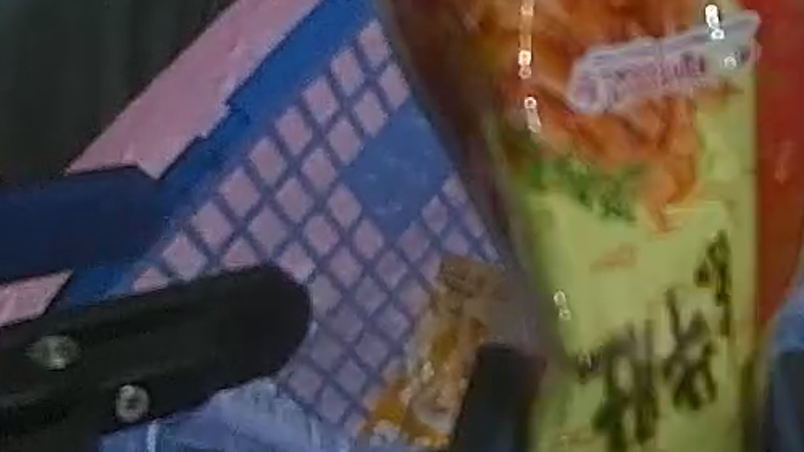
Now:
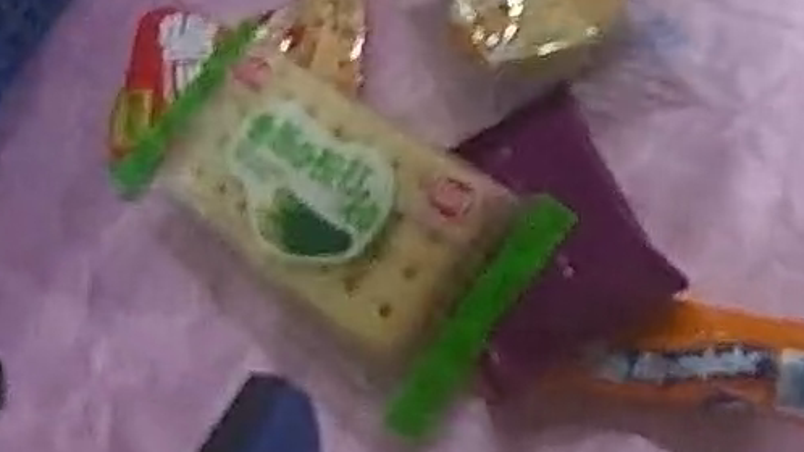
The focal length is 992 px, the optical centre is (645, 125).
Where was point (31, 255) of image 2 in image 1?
out of view
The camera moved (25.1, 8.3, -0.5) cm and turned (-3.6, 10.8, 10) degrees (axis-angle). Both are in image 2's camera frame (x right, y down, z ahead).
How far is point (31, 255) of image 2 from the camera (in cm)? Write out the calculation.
Match in image 1: out of view, so can't triangulate
Depth ≈ 25.9 cm
